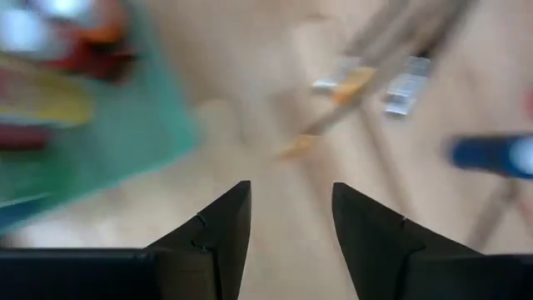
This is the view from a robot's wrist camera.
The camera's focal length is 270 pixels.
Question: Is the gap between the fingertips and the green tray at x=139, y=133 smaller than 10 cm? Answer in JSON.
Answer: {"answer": false}

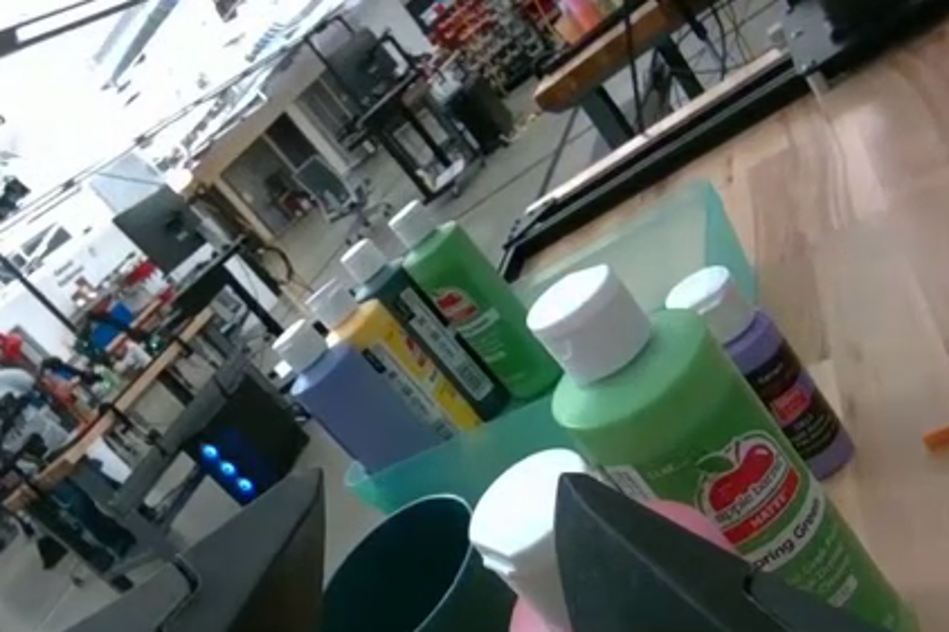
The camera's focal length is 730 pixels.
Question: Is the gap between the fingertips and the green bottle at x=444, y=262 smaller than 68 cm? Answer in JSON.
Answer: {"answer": true}

